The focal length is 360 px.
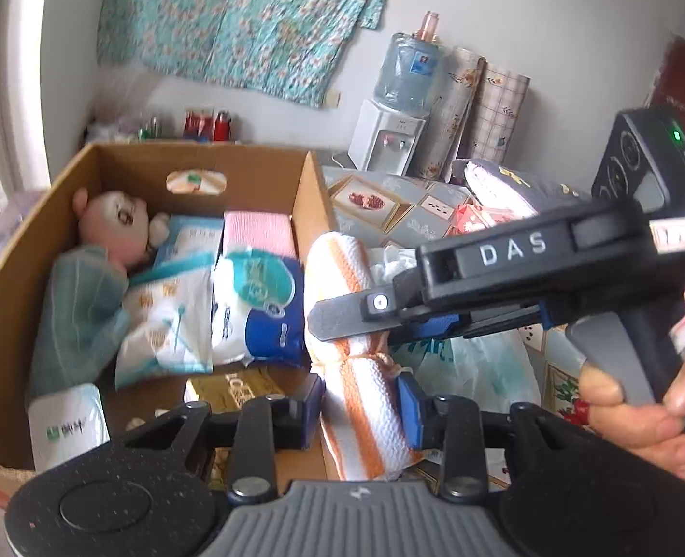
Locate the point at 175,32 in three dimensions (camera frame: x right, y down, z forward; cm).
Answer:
(-80.1, -116.8, 128.1)

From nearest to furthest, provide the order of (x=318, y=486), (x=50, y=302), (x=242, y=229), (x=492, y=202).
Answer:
(x=318, y=486)
(x=50, y=302)
(x=242, y=229)
(x=492, y=202)

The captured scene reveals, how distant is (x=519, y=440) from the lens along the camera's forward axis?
0.076 m

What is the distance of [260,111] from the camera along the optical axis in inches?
67.87

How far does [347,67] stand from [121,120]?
1161mm

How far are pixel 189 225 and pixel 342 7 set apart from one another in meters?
1.611

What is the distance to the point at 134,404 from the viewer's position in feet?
0.828

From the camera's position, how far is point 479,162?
2.482 ft

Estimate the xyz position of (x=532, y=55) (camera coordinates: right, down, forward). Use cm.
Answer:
(111.5, -136.6, 165.9)

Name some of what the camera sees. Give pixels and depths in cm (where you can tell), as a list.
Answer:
- water dispenser (389, 140)
- pink towel (259, 232): 42.2 cm
- open cardboard box (12, 276)
- teal cloth (75, 305): 25.6 cm

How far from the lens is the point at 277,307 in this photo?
324 mm

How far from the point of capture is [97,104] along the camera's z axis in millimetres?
1350

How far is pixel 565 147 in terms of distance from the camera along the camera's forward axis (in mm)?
2135

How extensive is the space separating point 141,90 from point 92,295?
169.5 cm

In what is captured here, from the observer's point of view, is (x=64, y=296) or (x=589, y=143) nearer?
(x=64, y=296)

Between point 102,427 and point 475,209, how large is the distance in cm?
60.0

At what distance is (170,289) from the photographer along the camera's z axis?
30.9 cm

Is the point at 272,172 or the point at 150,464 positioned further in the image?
the point at 272,172
